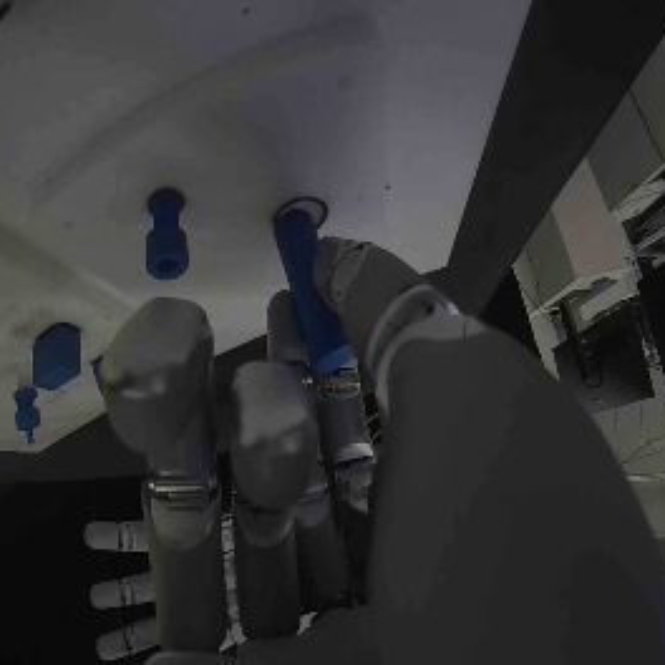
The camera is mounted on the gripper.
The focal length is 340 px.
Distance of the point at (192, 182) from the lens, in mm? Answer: That's 103 millimetres.
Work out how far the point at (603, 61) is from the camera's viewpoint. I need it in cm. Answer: About 9.3 centimetres.
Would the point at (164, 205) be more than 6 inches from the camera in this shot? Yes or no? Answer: no
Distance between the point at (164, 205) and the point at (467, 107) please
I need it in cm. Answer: About 10.6 centimetres.
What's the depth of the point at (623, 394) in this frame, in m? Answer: The depth is 1.108 metres.
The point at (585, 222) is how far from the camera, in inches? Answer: Approximately 45.2 inches.
